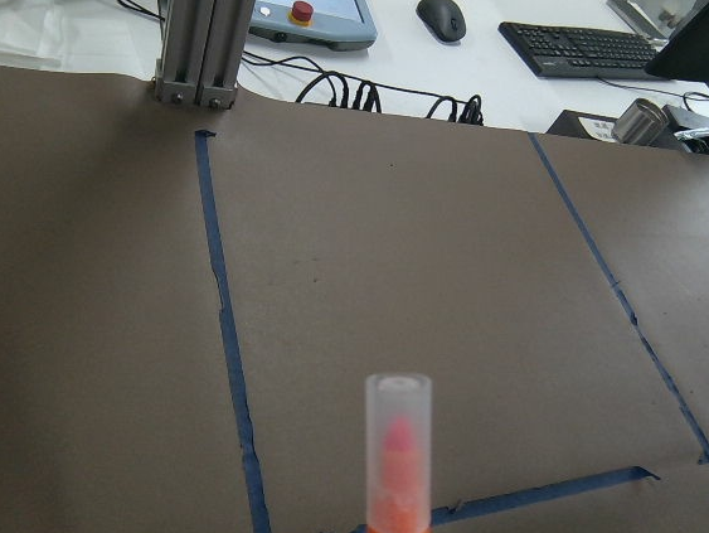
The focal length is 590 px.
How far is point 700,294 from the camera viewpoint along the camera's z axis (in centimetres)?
64.1

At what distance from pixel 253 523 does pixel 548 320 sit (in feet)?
1.040

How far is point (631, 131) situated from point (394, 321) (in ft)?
1.878

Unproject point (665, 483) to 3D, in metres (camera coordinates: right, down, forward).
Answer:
(0.248, 0.173, 0.466)

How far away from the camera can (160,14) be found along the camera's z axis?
0.755 m

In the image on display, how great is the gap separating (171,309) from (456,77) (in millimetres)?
692

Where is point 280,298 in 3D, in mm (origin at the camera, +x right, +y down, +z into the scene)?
(-56, 24, 440)

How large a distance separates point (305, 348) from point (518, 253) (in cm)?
25.4

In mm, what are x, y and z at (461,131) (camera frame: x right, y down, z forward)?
(121, -152, 661)

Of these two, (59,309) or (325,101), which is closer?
(59,309)

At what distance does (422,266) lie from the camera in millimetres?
514

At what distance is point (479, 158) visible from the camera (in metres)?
0.643

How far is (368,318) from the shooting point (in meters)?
0.458

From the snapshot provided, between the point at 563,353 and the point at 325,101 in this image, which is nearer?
the point at 563,353

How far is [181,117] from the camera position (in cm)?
51.4

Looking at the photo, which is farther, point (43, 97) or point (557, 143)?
point (557, 143)

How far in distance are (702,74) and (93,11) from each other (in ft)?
2.926

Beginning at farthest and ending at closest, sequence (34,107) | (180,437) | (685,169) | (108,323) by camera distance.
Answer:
(685,169) → (34,107) → (108,323) → (180,437)

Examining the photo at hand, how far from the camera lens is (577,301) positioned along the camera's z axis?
559mm

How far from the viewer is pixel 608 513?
43.0 centimetres

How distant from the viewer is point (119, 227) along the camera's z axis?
427 millimetres

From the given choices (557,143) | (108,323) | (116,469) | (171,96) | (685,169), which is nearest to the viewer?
(116,469)

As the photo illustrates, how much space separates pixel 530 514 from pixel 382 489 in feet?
1.003
